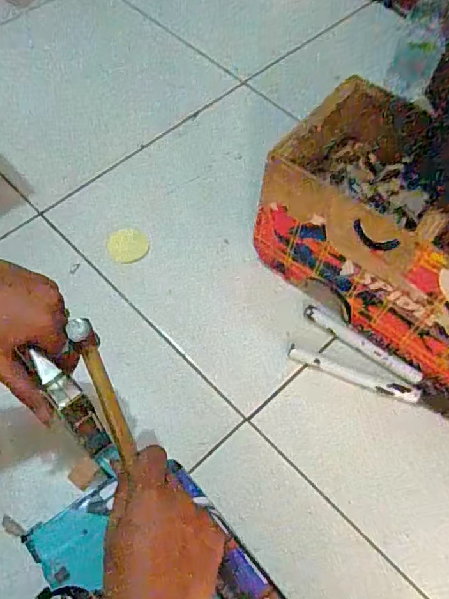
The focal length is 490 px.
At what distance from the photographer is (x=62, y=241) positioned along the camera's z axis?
64.6 cm

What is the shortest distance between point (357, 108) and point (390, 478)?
39.6 cm

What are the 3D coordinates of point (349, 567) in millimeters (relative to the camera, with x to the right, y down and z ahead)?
(122, 262, 471)

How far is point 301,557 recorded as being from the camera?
474 mm

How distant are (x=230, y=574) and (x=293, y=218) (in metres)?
0.355

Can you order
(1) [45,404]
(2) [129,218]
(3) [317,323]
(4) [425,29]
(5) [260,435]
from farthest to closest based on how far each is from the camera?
1. (4) [425,29]
2. (2) [129,218]
3. (3) [317,323]
4. (5) [260,435]
5. (1) [45,404]

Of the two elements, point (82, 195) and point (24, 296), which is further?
point (82, 195)

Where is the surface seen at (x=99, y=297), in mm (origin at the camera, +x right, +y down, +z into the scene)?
(-159, -1, 622)

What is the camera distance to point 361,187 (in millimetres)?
573

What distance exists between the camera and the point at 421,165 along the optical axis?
0.572m

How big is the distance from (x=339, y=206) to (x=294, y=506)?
12.04 inches

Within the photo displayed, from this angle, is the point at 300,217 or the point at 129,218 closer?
the point at 300,217

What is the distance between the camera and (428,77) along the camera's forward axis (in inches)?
31.47

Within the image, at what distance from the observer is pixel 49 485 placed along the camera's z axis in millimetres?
484

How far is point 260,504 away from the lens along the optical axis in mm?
499

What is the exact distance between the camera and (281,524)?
0.489m

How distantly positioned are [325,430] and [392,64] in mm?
613

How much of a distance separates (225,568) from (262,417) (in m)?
0.195

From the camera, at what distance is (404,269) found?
492 mm

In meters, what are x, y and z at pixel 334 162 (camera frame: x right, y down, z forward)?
(0.128, -0.158, 0.596)

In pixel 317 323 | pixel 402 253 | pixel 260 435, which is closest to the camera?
pixel 402 253

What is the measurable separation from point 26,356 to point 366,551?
37.3 centimetres

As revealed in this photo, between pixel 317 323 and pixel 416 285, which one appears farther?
pixel 317 323
